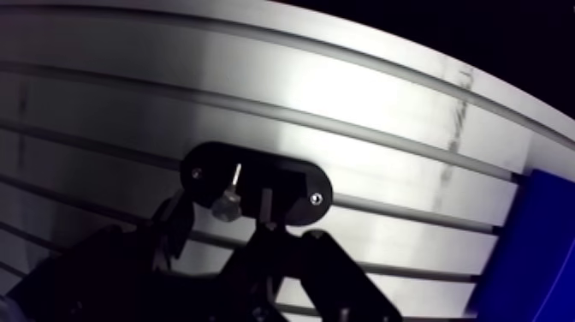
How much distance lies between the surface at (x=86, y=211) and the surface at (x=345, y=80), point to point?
About 22.1 cm.
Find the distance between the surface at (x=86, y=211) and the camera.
About 22.8 cm.
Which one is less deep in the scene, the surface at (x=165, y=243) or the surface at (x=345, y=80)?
The surface at (x=165, y=243).
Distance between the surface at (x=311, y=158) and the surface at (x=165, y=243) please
About 12.4 cm.
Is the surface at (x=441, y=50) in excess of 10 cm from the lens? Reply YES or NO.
YES.
